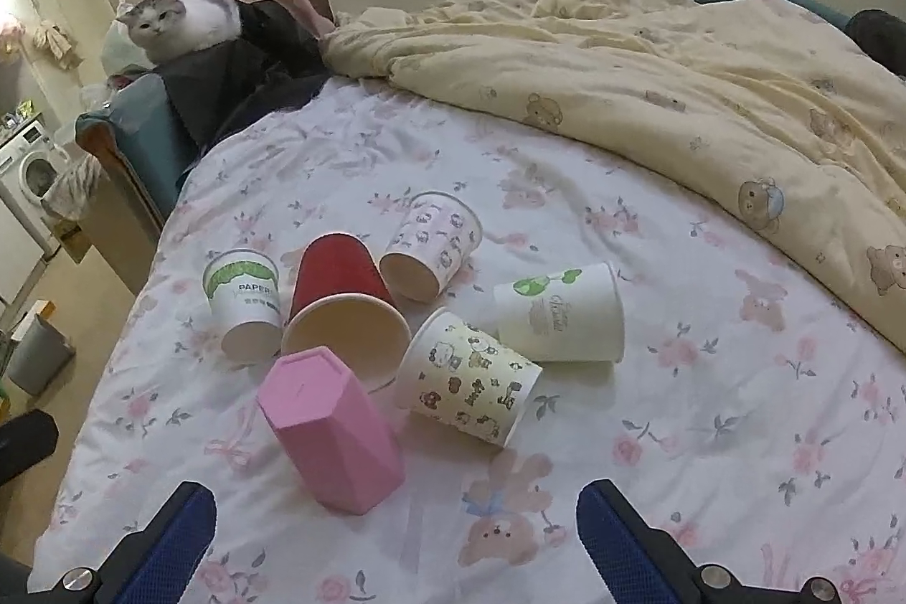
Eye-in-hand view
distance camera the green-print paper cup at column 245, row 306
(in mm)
331 mm
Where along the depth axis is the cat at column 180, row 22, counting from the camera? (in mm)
603 mm
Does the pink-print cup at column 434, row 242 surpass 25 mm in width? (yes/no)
yes
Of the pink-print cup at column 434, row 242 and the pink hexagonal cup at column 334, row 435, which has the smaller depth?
the pink hexagonal cup
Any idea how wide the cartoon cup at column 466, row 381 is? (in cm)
7.3 cm
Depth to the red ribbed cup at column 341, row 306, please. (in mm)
271 mm
